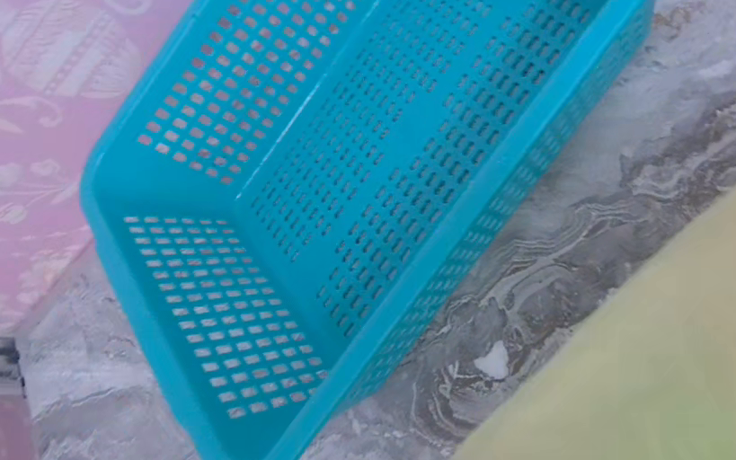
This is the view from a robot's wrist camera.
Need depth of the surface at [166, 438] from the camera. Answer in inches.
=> 19.5
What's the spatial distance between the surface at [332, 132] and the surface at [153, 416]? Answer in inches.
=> 9.8
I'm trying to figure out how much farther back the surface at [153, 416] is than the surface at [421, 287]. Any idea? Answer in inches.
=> 9.4
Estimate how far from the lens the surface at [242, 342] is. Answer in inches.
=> 15.3
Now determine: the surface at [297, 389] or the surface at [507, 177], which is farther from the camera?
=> surface at [297, 389]
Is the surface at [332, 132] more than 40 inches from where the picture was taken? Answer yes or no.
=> No.
